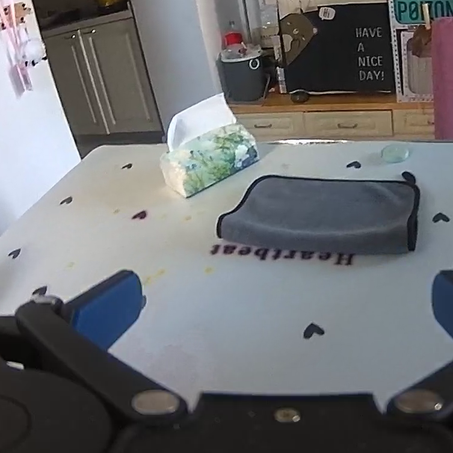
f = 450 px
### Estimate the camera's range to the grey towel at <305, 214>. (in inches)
27.8 in from the camera.

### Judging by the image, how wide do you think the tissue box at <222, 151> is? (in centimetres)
About 9.2 cm, judging by the image.

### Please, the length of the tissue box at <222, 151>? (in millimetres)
I'd guess 188 mm.

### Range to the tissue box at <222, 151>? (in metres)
Estimated at 0.836 m.

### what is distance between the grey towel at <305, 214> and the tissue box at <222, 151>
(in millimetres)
Around 225 mm, point to point.

